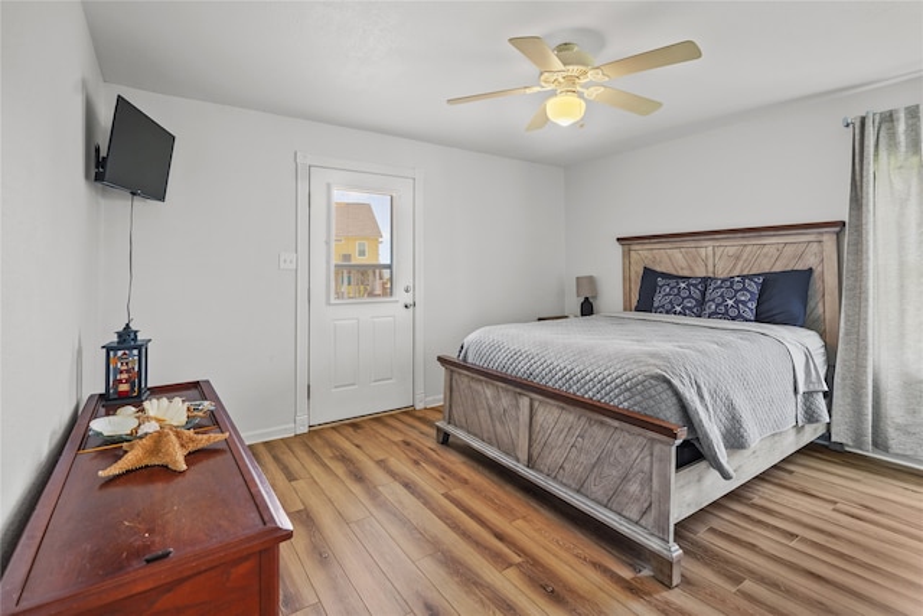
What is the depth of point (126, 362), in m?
1.883
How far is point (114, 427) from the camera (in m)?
1.426
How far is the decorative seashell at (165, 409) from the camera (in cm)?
150.7
